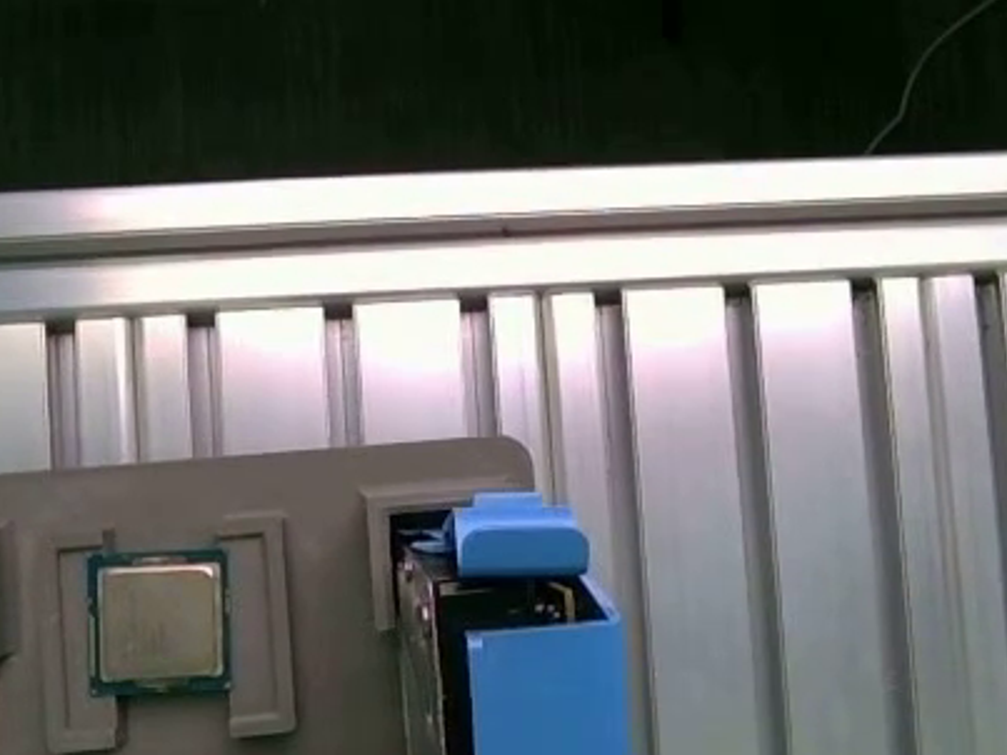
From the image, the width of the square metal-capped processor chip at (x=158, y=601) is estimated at 3.6 centimetres.
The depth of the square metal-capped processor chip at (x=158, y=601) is 26.0 centimetres.
